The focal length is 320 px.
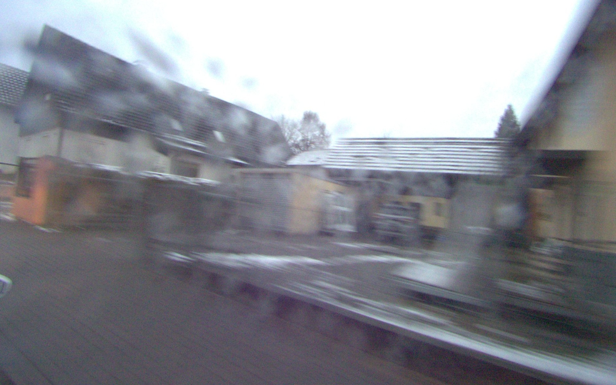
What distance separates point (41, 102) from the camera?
1778cm

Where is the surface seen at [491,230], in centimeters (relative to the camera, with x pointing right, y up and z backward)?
(232, -36, -403)

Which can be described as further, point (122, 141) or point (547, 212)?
point (122, 141)

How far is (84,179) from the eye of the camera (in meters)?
8.39

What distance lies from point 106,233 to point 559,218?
46.5ft

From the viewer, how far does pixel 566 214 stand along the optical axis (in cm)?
906

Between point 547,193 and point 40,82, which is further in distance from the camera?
point 40,82

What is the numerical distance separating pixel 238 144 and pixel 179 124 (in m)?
5.03

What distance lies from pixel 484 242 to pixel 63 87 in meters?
20.7

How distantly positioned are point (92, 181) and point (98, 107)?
11330 mm

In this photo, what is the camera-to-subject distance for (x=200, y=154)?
1902 centimetres

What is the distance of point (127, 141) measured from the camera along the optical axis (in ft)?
60.2

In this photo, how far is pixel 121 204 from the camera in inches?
363

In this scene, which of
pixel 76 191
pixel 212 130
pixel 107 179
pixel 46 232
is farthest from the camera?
pixel 212 130

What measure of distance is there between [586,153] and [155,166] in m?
19.2

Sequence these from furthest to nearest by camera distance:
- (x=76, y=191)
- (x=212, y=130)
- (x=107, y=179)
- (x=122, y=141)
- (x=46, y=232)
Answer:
(x=212, y=130), (x=122, y=141), (x=107, y=179), (x=76, y=191), (x=46, y=232)

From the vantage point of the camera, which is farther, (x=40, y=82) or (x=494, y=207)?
(x=40, y=82)

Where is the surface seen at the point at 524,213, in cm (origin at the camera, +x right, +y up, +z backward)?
(1269, -68, -1868)

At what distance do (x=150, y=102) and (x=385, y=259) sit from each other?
64.5 ft

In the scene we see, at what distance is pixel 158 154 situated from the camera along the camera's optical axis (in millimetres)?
18537

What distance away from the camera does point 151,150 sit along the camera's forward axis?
19.1m

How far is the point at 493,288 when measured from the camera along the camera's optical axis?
5828 millimetres

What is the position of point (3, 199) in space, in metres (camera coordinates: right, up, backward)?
(-11.15, 0.07, -11.52)
